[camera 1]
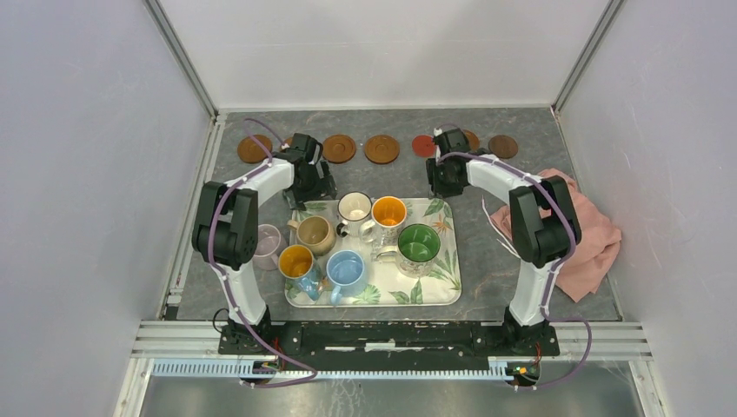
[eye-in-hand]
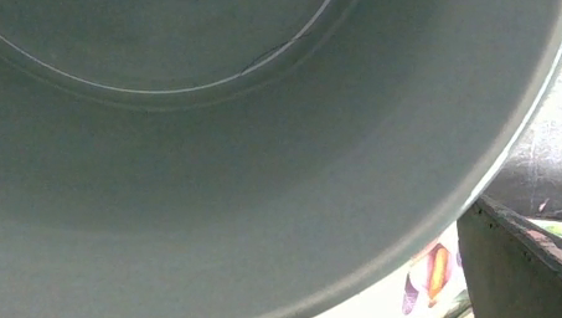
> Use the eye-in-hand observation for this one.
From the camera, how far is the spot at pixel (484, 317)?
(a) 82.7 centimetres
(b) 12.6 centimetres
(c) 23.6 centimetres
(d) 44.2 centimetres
(b) 12.6 centimetres
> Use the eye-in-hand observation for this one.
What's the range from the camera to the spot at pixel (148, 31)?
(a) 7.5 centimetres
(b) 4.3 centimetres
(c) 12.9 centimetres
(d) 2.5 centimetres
(c) 12.9 centimetres
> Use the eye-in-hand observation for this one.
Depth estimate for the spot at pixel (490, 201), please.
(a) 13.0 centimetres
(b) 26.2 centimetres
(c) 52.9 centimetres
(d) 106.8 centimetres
(a) 13.0 centimetres
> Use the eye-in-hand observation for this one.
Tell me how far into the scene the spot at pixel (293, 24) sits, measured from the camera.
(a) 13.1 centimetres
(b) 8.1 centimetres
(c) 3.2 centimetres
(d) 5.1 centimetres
(a) 13.1 centimetres
